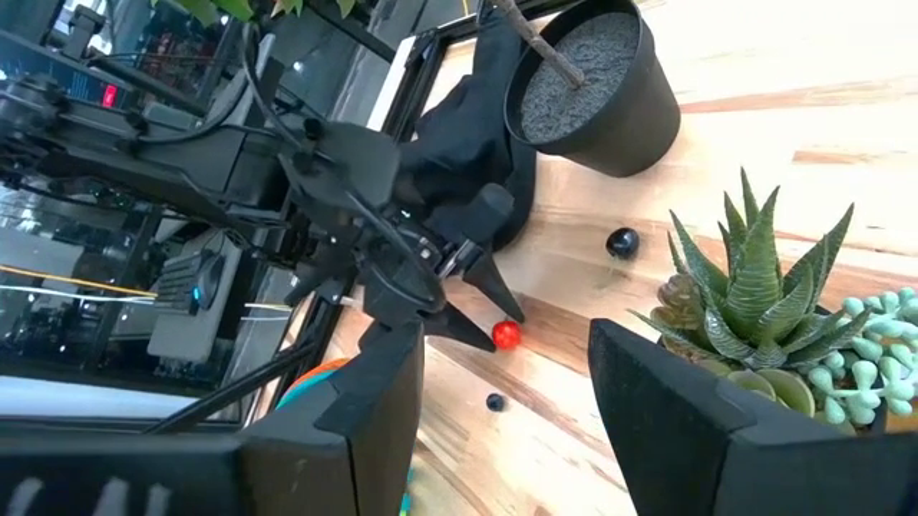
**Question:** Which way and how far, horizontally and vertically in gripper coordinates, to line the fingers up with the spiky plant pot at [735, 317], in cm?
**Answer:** The sideways and vertical offset from the gripper's axis to the spiky plant pot at [735, 317] is 10.9 cm right and 4.1 cm down.

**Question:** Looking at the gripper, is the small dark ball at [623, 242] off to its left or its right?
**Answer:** Right for the small dark ball at [623, 242].

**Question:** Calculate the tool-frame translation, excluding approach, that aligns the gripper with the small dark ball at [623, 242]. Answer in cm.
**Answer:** Aligning the claw with the small dark ball at [623, 242] in the gripper's own frame takes 10.6 cm right and 5.6 cm down.

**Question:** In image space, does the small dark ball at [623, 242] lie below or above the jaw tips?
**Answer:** In the camera image, the small dark ball at [623, 242] is above the jaw tips.

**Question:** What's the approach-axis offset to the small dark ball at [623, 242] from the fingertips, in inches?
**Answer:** The small dark ball at [623, 242] is 9.4 in ahead.

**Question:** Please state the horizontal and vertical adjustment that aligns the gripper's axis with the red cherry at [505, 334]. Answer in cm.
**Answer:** The in-plane displacement from the gripper axis to the red cherry at [505, 334] amounts to 2.2 cm right and 15.1 cm down.

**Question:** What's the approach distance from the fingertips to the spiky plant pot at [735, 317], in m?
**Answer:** 0.089 m ahead.

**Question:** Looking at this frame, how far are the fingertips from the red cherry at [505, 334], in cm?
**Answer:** Around 30.5 cm to the red cherry at [505, 334].

